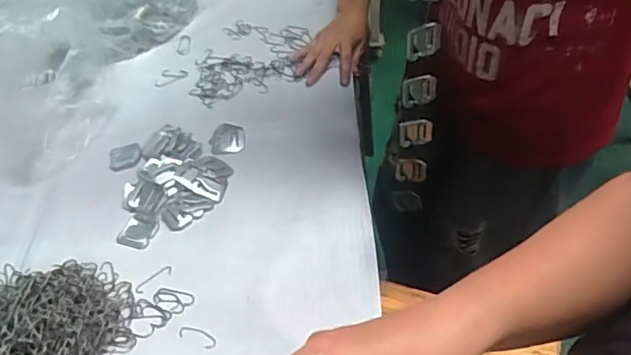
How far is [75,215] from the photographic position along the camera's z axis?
25.01 inches

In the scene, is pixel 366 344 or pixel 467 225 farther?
pixel 467 225

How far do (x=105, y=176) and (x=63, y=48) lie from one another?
11.31 inches

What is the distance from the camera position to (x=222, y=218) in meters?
0.615

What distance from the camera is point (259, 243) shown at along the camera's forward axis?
1.913ft

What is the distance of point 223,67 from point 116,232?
1.054 ft

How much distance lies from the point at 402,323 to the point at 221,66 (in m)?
0.628

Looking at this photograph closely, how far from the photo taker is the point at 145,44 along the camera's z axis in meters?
0.874

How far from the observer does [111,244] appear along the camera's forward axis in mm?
605

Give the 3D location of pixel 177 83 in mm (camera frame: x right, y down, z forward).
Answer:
(-208, -143, 808)

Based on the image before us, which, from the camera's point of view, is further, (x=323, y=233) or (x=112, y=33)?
(x=112, y=33)

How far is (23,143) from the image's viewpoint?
2.359 ft

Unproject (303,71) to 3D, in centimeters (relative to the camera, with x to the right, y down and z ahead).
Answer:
(-1.7, -15.6, 78.8)

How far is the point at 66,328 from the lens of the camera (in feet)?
1.578

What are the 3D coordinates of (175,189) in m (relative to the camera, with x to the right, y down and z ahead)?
(-0.168, 0.015, 0.638)

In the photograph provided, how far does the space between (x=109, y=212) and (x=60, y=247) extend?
0.214 feet

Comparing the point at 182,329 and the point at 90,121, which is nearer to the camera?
the point at 182,329

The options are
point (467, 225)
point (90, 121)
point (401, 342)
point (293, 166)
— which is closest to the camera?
point (401, 342)

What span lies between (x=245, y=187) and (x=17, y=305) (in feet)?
0.877

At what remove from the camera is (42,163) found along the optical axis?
0.701m

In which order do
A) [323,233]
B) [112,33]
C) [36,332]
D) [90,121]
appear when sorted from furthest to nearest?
[112,33] → [90,121] → [323,233] → [36,332]

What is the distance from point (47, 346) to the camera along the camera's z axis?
1.542 feet

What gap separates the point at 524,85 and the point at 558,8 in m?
0.098
